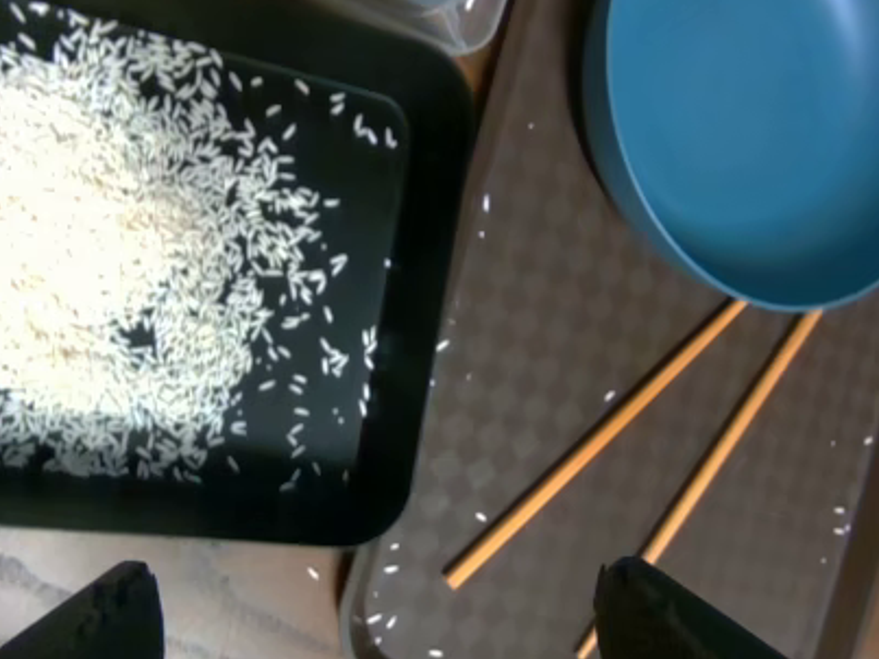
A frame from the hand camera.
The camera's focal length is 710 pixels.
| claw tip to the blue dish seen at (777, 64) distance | 36.6 centimetres |
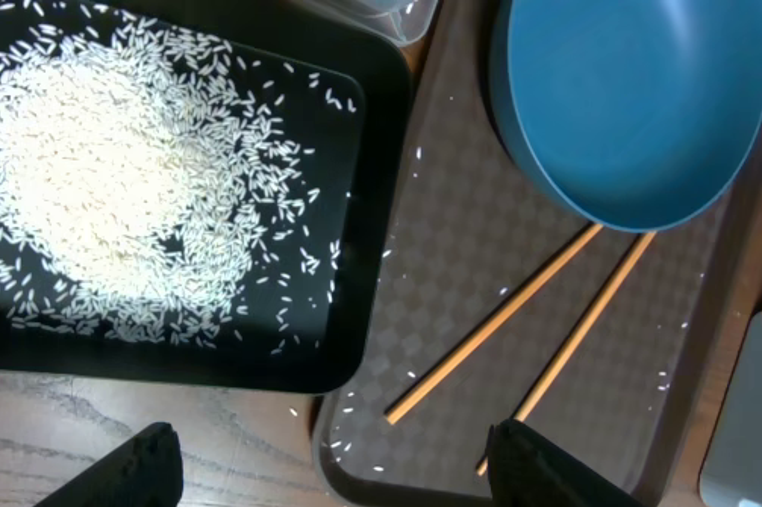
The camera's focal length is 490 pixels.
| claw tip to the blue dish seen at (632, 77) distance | 36.5 centimetres |
